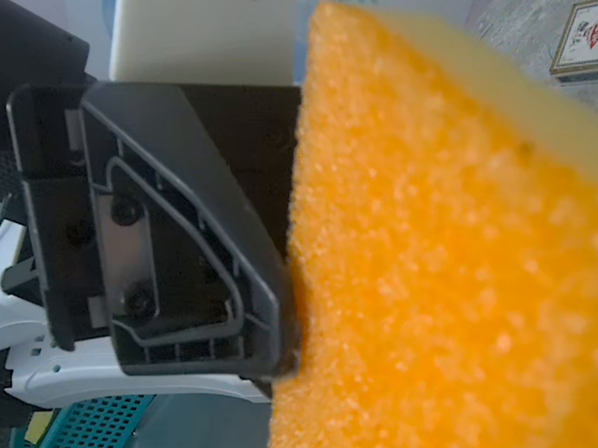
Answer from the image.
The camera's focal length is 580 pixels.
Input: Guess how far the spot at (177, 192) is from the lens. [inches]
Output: 4.9 in from the camera.
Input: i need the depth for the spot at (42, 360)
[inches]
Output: Looks like 16.8 in.
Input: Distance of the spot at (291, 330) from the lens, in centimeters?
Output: 10.1 cm or so.
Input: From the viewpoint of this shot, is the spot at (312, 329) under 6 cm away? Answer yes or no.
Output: No
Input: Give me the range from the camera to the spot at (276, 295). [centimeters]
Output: About 9.8 cm from the camera.
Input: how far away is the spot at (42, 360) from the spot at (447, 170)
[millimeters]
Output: Best guess: 422 mm.
